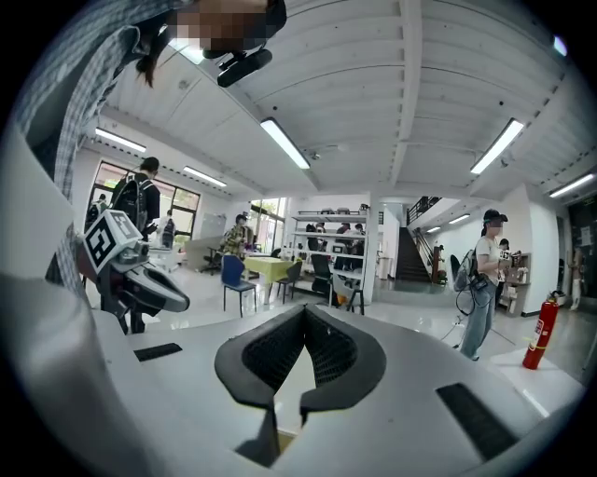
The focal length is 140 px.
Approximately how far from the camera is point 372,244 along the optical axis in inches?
114.64

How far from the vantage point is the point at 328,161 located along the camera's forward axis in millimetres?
2725

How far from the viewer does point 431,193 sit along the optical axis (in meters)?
2.64

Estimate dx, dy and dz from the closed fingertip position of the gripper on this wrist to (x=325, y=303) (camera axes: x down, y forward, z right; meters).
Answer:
(1.265, 2.558, 0.433)

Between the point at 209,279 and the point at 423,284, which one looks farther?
the point at 423,284

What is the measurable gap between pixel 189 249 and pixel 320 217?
3.97 m

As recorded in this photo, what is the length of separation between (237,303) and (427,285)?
5.10 metres

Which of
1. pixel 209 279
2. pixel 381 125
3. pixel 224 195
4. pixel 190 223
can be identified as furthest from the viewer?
pixel 224 195

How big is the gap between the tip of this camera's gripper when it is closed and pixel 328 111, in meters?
2.30

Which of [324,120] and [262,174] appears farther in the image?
[262,174]

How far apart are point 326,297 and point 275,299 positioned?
1125mm

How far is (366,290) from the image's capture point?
2.87 metres

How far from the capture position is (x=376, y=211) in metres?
3.04

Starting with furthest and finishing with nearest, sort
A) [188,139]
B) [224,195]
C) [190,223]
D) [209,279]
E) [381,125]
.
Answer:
[224,195]
[190,223]
[209,279]
[188,139]
[381,125]

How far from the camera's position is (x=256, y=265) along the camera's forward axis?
2.45 meters

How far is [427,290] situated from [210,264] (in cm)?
619.6

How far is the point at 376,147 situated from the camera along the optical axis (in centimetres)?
206.4

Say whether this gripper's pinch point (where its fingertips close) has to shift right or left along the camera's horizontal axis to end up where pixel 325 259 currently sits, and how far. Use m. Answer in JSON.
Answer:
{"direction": "right", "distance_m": 0.413}

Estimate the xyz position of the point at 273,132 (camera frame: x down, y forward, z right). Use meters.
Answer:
(-1.406, 1.607, -0.402)

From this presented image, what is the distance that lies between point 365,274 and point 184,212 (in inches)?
237.08

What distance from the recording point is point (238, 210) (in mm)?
5664

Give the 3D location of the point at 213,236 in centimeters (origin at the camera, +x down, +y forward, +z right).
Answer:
(-5.7, 451.6, -323.0)

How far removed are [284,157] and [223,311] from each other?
3078mm

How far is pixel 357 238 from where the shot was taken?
288.2cm

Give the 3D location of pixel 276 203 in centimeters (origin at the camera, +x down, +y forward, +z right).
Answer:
(-142.2, 569.1, -113.0)

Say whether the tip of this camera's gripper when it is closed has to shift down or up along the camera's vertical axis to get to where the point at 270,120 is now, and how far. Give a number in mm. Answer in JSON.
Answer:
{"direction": "up", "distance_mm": 1483}

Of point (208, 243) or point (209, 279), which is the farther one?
point (208, 243)
